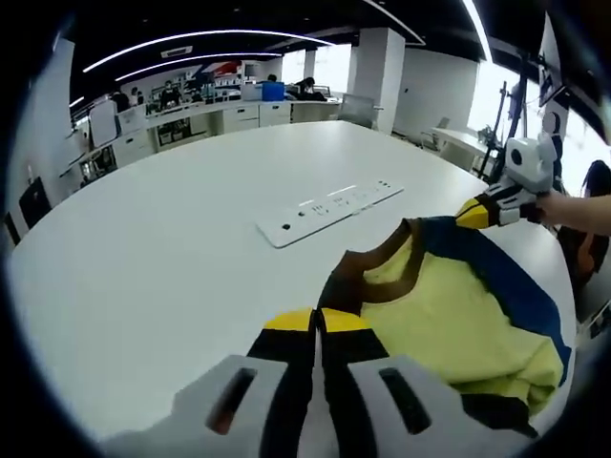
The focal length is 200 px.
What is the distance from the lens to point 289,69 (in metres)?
5.03

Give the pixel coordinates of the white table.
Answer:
(142, 259)

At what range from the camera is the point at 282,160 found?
1.441 ft

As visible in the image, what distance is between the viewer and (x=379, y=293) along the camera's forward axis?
0.18 meters

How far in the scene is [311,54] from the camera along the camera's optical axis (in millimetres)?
4366

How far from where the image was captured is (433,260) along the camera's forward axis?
0.22 m

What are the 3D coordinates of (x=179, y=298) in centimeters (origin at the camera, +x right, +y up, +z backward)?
(-13.7, -7.5, -16.1)

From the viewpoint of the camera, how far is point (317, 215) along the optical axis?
0.28 meters

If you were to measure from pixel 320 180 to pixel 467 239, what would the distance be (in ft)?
0.89

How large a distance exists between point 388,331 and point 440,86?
16.673 feet

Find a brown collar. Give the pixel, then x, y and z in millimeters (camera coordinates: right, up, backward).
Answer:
[378,272], at (63, -48, -191)

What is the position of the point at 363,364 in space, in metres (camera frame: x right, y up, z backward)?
(0.018, -0.051, -0.059)

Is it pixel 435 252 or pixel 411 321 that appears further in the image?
pixel 435 252

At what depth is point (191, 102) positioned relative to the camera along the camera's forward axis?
3.77 meters

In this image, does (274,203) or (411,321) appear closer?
(411,321)

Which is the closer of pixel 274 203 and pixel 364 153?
pixel 274 203

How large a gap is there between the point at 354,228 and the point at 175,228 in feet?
0.84

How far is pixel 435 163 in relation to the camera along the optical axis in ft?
1.88

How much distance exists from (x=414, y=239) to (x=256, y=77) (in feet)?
17.85
